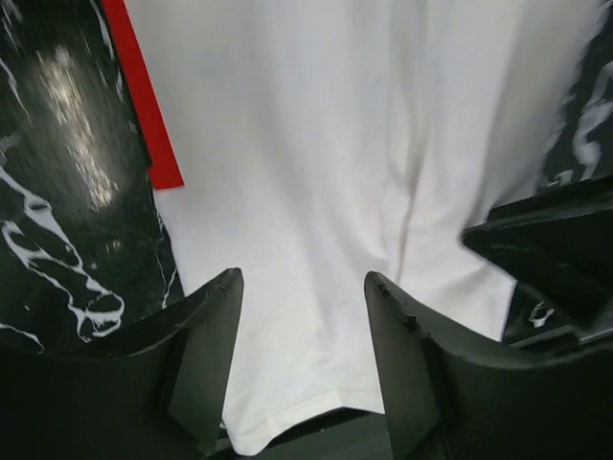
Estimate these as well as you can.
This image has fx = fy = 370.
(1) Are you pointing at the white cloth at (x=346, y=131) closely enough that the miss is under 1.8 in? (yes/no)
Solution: yes
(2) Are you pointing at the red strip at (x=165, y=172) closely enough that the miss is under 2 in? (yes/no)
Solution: no
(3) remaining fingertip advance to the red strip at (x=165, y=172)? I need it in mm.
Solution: 54 mm
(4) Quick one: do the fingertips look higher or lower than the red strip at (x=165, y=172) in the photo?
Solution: lower
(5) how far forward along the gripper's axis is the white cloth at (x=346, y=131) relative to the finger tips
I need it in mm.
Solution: 77 mm
